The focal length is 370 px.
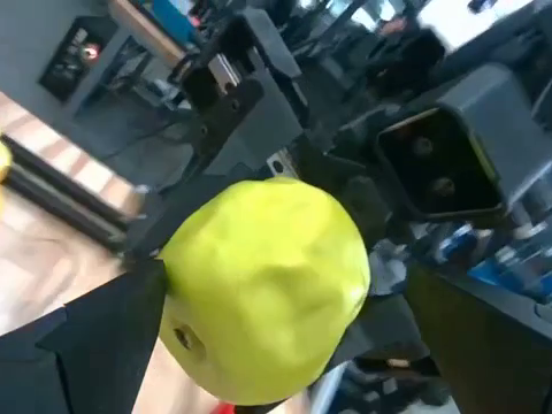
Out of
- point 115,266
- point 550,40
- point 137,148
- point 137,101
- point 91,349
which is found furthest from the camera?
point 137,101

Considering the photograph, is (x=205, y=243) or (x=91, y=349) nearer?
(x=91, y=349)

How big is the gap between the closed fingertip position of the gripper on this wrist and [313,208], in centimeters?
2.1

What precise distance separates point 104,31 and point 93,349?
248.3cm

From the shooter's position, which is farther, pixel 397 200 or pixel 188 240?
pixel 397 200

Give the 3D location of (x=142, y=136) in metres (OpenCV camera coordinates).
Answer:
(-0.952, -0.502, 2.595)

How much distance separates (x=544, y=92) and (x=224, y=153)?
0.14m

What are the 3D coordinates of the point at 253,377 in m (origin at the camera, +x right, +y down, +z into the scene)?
(-0.006, 0.049, 0.105)

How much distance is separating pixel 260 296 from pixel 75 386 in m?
0.05

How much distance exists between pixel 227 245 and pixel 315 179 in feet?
0.25

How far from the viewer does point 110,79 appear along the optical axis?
2443mm

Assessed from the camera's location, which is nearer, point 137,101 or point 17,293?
point 17,293

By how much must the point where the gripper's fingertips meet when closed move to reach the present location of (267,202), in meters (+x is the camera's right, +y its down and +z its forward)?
(-0.007, -0.021, 0.000)

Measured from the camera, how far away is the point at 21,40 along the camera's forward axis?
94.91 inches

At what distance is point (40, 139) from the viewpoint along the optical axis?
2.015 feet

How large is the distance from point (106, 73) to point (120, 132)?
15.03 inches

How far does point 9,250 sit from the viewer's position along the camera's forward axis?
1.458ft

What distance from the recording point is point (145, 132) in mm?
2690

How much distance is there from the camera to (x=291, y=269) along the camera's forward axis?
0.332 feet

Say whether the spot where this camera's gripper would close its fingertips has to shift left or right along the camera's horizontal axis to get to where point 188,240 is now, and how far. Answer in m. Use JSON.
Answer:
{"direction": "left", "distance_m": 0.030}

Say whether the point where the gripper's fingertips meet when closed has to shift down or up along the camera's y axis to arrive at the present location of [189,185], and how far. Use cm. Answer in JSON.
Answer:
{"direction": "up", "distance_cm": 2.8}

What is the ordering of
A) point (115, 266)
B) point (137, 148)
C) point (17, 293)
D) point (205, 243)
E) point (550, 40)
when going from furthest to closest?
1. point (137, 148)
2. point (115, 266)
3. point (17, 293)
4. point (550, 40)
5. point (205, 243)

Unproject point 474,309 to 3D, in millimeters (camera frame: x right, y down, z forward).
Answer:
(42, 22, 80)

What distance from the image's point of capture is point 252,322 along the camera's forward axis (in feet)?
0.33

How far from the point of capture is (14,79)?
6.784 feet

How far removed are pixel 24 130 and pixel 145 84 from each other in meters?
2.36

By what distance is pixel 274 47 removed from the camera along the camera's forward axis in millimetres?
149
